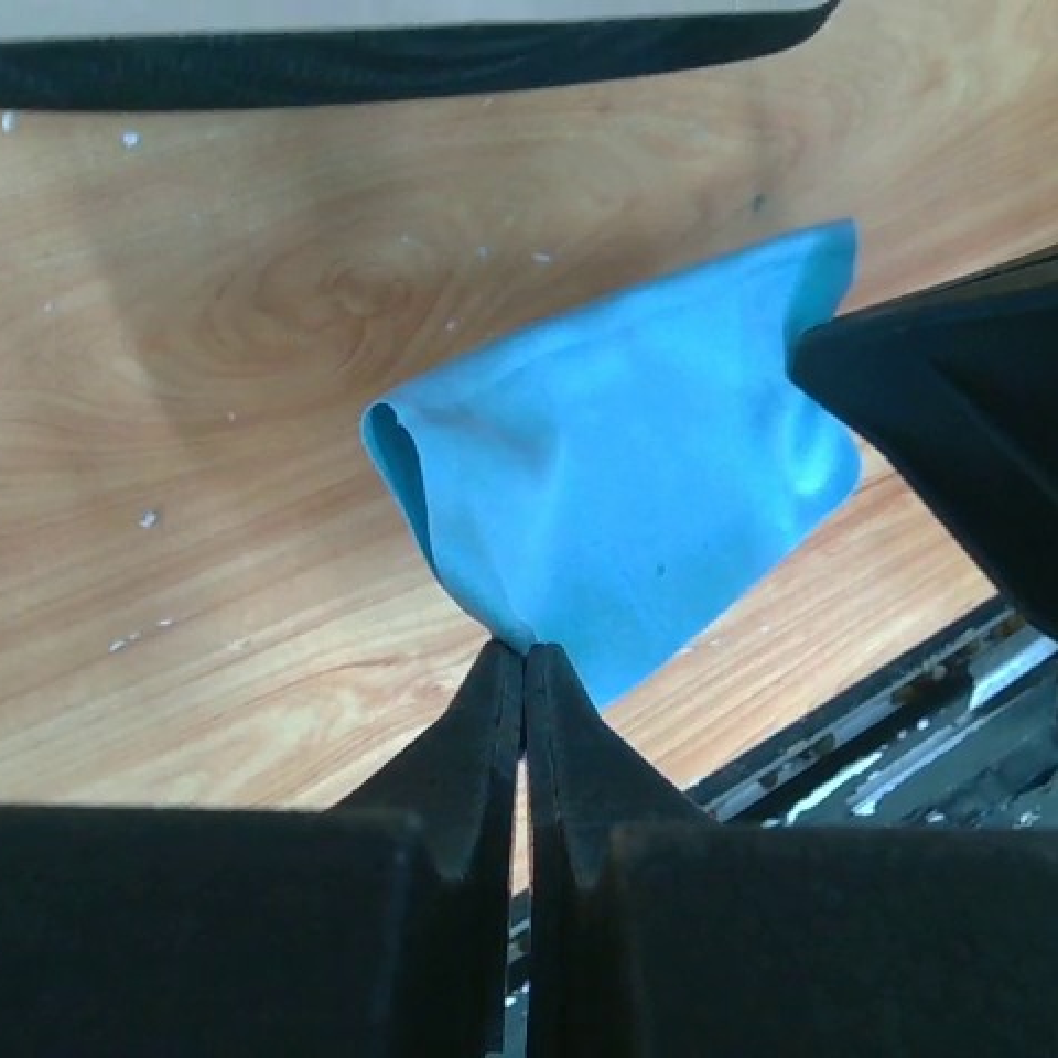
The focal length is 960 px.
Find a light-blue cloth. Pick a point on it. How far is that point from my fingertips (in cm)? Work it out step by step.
Where the fingertips would meet: pixel (526, 657), depth ≈ 14.9 cm
Light-blue cloth: pixel (710, 472), depth ≈ 18.8 cm
Forward = object depth - fingertip depth = 18.8 - 14.9 = 3.9 cm
Right of the fingertips ≈ 3.6 cm
Down from the fingertips ≈ -3.1 cm
Total distance = sqrt(forward^2 + right^2 + down^2) = sqrt(3.9^2 + 3.6^2 + (-3.1)^2) = 6.1 cm
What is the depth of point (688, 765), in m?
0.279
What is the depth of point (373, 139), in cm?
17.6
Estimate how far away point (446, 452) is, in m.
0.131
